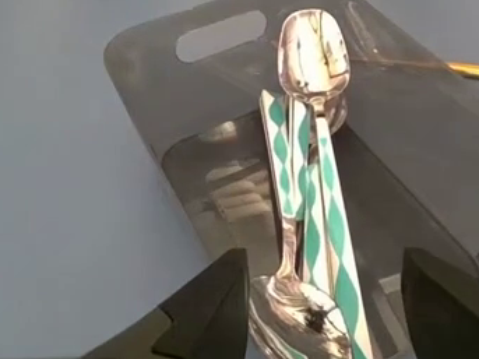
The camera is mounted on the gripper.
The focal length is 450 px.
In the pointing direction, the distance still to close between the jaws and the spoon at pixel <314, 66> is 162 mm.
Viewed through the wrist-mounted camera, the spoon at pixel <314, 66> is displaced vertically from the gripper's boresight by 33 mm up.
